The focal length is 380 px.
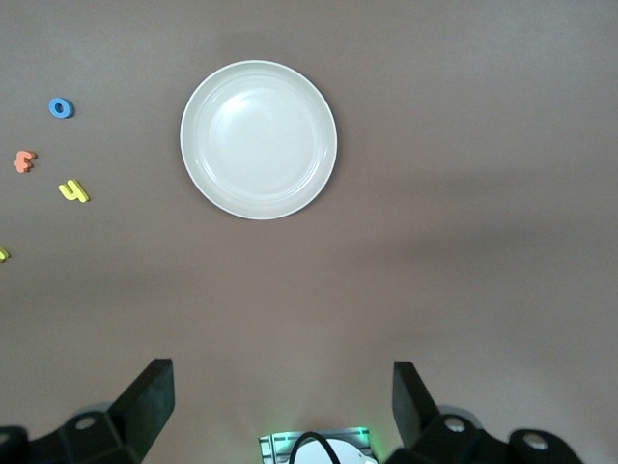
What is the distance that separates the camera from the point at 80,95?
473mm

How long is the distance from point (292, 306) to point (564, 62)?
49.8 cm

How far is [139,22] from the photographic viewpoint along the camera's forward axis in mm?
449

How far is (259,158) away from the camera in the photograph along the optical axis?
1.637 feet

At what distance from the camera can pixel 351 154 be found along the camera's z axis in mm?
506

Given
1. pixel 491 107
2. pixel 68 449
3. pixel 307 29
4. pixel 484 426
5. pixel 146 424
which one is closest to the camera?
pixel 68 449

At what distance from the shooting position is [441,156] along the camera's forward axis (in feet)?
1.675

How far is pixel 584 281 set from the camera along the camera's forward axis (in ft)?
1.901

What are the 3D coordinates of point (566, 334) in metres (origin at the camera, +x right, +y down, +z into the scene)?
(0.420, 0.167, 0.610)

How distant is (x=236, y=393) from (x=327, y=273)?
270 mm

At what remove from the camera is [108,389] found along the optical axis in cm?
62.0

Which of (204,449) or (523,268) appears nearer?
(523,268)

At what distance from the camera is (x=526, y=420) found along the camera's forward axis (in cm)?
66.7

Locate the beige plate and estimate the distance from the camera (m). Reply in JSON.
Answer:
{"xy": [259, 141], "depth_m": 0.493}

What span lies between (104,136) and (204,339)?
331 mm

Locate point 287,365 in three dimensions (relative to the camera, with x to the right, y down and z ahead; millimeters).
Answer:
(-40, 218, 615)

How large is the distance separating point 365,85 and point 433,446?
0.456 meters

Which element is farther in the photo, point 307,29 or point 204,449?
point 204,449
